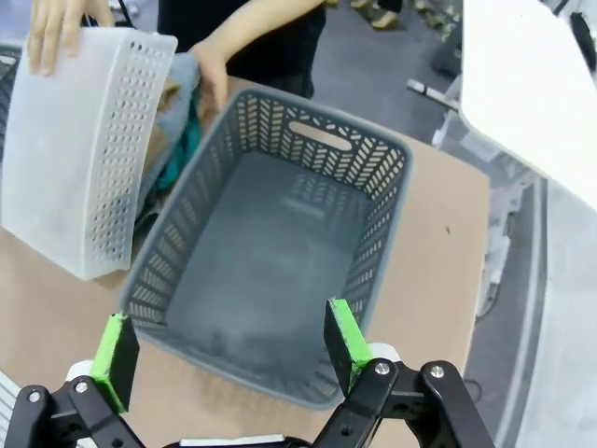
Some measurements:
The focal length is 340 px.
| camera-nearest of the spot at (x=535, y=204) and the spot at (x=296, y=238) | The spot at (x=296, y=238). |
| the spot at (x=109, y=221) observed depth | 329 mm. |
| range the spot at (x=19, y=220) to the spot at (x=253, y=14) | 429 mm. |
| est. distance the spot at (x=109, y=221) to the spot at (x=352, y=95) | 1620 mm. |
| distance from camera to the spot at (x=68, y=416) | 72 mm. |
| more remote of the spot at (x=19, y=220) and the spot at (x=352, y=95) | The spot at (x=352, y=95). |
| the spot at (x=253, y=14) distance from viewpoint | 425 mm. |
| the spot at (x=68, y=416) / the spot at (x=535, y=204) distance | 2112 mm. |
